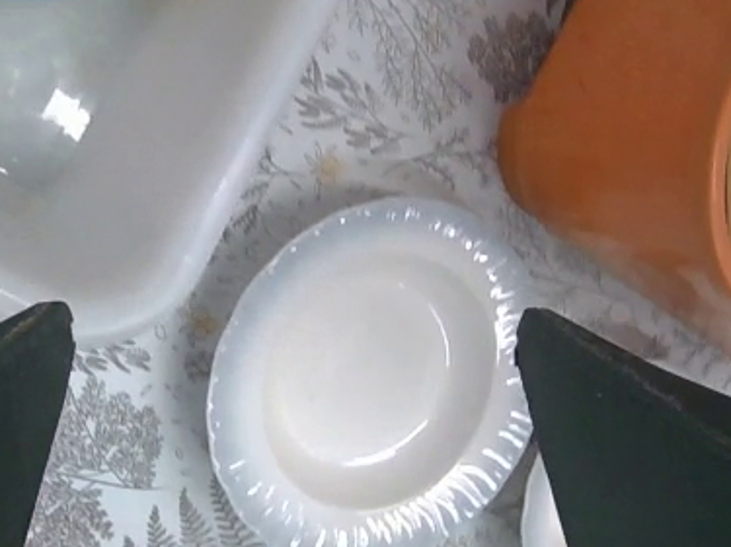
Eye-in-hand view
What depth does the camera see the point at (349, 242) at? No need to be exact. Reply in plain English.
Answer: In this image, the depth of the point at (349, 242) is roughly 0.39 meters.
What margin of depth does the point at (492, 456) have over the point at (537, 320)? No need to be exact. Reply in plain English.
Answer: Subtracting the depth of the point at (537, 320) from that of the point at (492, 456) gives 0.33 meters.
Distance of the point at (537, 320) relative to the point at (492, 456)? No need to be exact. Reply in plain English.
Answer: The point at (492, 456) and the point at (537, 320) sit about 0.34 meters from each other.
